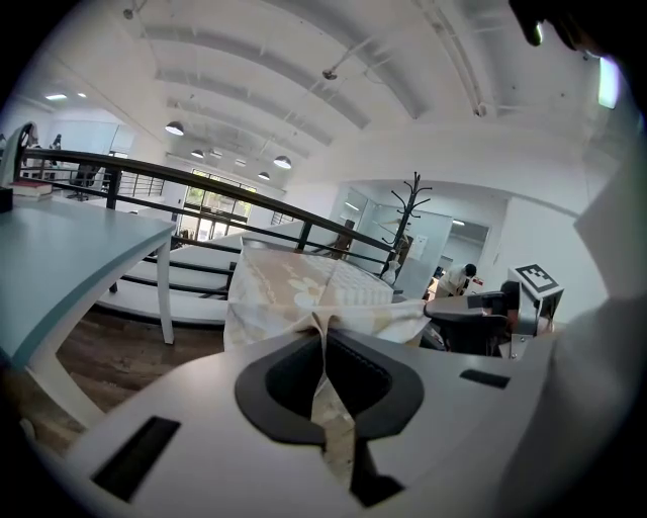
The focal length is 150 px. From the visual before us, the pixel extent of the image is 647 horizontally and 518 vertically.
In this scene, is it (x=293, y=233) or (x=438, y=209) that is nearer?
(x=293, y=233)

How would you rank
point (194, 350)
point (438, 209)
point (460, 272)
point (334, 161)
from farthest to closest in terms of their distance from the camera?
point (334, 161), point (438, 209), point (460, 272), point (194, 350)

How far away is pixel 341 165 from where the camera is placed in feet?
12.07

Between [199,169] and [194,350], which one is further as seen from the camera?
[199,169]

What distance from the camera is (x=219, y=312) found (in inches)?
39.49

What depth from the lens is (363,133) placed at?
3.18m

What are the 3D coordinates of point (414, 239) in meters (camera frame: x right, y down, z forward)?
(2.570, -0.493, 3.781)

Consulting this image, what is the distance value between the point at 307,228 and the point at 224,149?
6.18m

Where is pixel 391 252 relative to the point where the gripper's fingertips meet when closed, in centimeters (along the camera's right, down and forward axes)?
(64.0, -9.8, 121.4)

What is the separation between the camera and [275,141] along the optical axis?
427.9 cm

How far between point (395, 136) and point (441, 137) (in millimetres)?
989

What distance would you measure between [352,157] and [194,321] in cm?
424.3

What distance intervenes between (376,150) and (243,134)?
14.262 ft

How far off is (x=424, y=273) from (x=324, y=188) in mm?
3657

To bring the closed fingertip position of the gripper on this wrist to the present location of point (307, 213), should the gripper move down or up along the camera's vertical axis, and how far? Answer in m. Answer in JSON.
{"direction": "up", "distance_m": 0.379}

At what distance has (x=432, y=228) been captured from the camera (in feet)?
11.30

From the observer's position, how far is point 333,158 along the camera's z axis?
4020mm

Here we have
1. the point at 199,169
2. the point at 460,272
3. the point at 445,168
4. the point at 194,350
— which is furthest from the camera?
the point at 199,169

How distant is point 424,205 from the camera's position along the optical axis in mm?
3371

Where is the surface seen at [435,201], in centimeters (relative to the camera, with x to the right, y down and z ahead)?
(259.6, -126.3, 288.8)

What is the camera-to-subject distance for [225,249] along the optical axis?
94.7 centimetres

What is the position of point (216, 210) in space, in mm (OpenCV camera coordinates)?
(-4467, -1988, 5655)

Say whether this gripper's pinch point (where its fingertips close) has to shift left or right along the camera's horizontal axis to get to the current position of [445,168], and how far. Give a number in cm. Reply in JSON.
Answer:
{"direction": "right", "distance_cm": 184.9}

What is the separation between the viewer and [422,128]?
2.00m

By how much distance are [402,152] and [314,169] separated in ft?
10.19

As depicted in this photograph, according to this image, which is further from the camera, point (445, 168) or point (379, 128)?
point (379, 128)

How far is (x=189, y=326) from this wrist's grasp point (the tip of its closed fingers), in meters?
1.23
